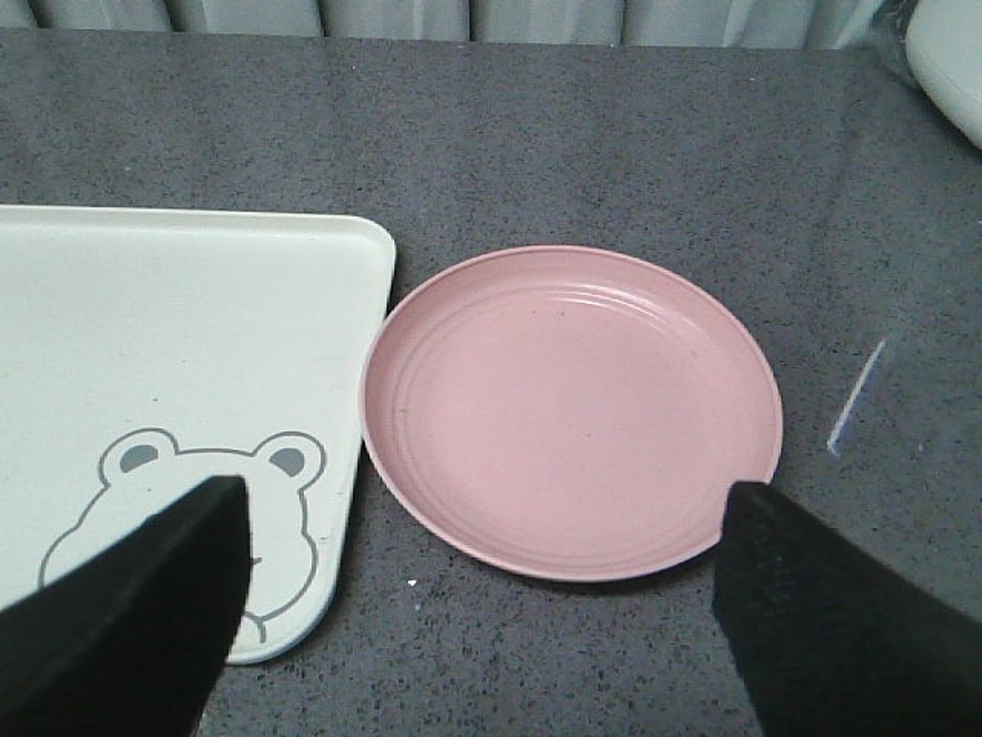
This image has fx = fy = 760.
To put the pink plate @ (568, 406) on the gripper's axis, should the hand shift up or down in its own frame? down
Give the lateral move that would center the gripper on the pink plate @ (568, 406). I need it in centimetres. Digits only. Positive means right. +4.3
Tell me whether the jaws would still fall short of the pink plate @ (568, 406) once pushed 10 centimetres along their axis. yes
